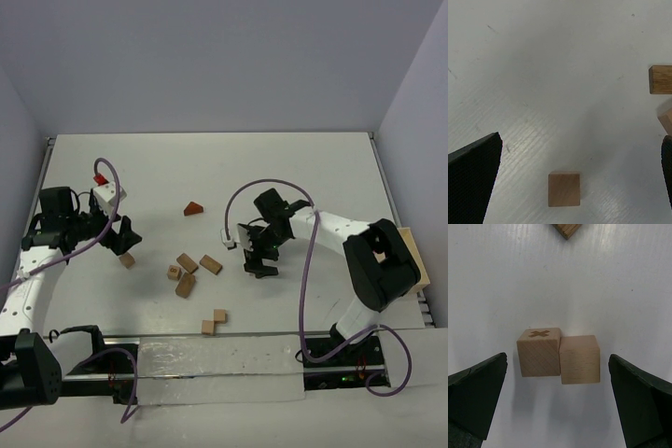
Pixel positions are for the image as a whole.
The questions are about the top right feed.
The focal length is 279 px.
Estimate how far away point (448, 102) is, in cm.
29.2
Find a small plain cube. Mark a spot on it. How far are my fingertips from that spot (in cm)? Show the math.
Where the fingertips would meet: at (579, 140), depth ~ 14.9 cm
Small plain cube: at (564, 189), depth ~ 26.3 cm
Ahead = object depth - fingertip depth = 26.3 - 14.9 = 11.4 cm
Right of the fingertips ~ -1.9 cm
Down from the fingertips ~ 5.9 cm
Distance = sqrt(ahead**2 + right**2 + down**2) = sqrt(11.4**2 + (-1.9)**2 + 5.9**2) = 13.0 cm
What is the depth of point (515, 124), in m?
0.295
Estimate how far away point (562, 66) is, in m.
0.308
